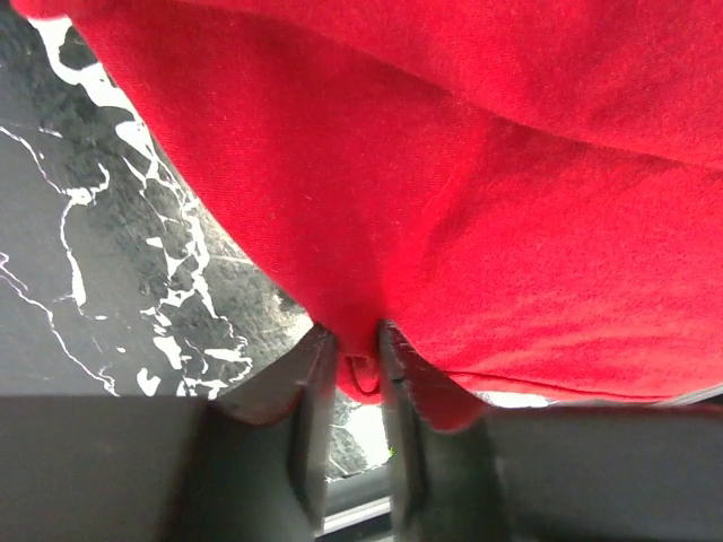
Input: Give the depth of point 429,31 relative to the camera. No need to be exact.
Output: Roughly 99 millimetres from the viewpoint.
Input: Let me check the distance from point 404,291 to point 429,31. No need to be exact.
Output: I get 76 millimetres.
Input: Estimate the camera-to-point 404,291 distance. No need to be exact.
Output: Approximately 145 millimetres.
